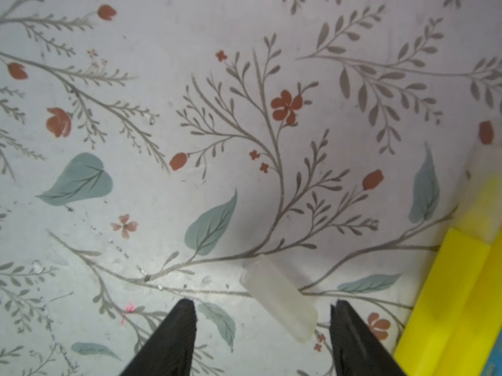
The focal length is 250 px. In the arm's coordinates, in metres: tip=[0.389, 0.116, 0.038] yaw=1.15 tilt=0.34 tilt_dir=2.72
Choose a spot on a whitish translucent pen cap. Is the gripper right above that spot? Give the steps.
Whitish translucent pen cap: at (499, 165)
Where the gripper would land: (264, 280)
Offset right in the image: about 0.101 m
Offset up in the image: about 0.052 m
Image right, in the arm's axes = (cos(yaw), sin(yaw)) = (cos(1.15), sin(1.15)) = (0.408, 0.913)
Image up, in the arm's axes = (-sin(yaw), cos(yaw)) = (-0.913, 0.408)
Move = offset right * image right + offset up * image up = 0.101 * (0.408, 0.913) + 0.052 * (-0.913, 0.408) = (-0.006, 0.113) m
New position = tip + move = (0.389, 0.116) + (-0.006, 0.113) = (0.383, 0.229) m
Distance to move = sqrt((-0.006)^2 + 0.113^2) = 0.113 m
Lined up (within 0.02 m)? 0.113 >= 0.02, so no
